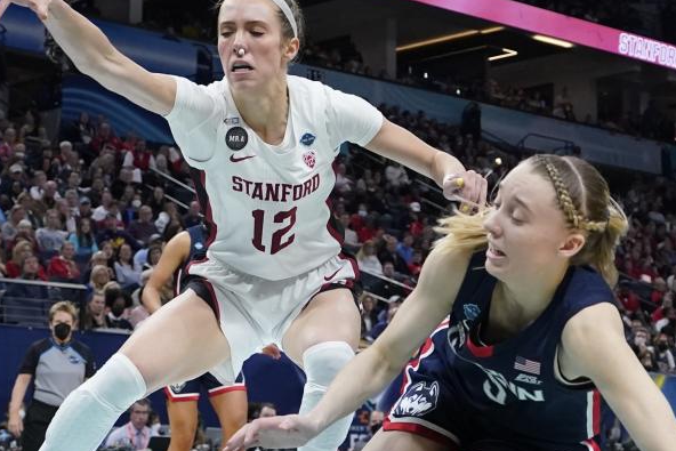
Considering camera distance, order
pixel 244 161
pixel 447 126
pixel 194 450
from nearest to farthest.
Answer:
pixel 244 161
pixel 194 450
pixel 447 126

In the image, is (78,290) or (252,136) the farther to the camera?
(78,290)

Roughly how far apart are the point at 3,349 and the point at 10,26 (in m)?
10.6

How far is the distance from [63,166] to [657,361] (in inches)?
324

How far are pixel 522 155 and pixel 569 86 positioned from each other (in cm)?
594

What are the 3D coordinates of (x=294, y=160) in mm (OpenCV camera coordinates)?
(-159, -235, 4632)

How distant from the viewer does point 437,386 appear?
400 cm

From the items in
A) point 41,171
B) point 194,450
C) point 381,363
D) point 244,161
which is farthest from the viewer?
point 41,171

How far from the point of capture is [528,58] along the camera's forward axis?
32261mm

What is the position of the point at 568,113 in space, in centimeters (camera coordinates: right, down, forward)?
(534, -260, 3013)

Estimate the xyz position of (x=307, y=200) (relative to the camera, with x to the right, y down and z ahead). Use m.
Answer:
(-0.11, -0.09, 4.69)

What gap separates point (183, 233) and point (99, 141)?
10855 mm

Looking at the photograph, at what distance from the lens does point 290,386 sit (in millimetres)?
12333

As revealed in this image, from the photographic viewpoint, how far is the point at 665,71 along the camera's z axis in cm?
3263

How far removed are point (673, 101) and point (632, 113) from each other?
2.91m

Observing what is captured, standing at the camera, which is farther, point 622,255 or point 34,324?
point 622,255

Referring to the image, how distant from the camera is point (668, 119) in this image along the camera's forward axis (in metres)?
33.8

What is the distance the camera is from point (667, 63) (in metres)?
30.8

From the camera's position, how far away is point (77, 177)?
15159 millimetres

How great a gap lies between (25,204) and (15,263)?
180 cm

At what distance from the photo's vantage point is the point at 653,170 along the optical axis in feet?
103

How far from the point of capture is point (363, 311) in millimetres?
13684
